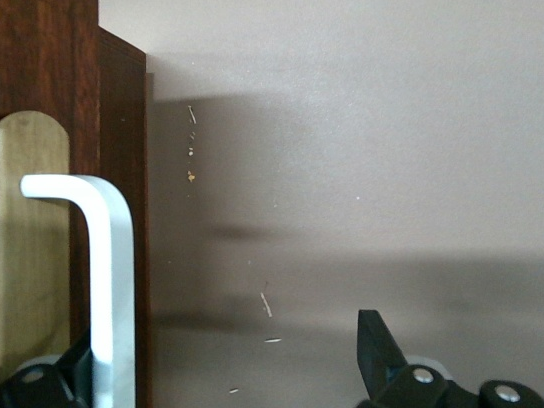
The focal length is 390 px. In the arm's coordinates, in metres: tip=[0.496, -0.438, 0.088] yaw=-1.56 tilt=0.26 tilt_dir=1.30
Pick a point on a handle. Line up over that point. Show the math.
Handle: pixel (98, 198)
Going straight down, the gripper lands at: (291, 260)
Offset right in the picture ≈ -0.028 m
Offset up in the picture ≈ 0.056 m
Picture right, in the arm's axes = (cos(yaw), sin(yaw)) = (cos(-1.56), sin(-1.56)) = (0.011, -1.000)
Picture up, in the arm's axes = (-sin(yaw), cos(yaw)) = (1.000, 0.011)
Move = offset right × picture right + offset up × picture up = -0.028 × (0.011, -1.000) + 0.056 × (1.000, 0.011) = (0.056, 0.029) m
Goal = tip + move = (0.496, -0.438) + (0.056, 0.029) = (0.552, -0.409) m
Distance to move = √(0.056² + 0.029²) = 0.063 m
Lined up before moving (within 0.02 m)? 0.063 ≥ 0.02, so no
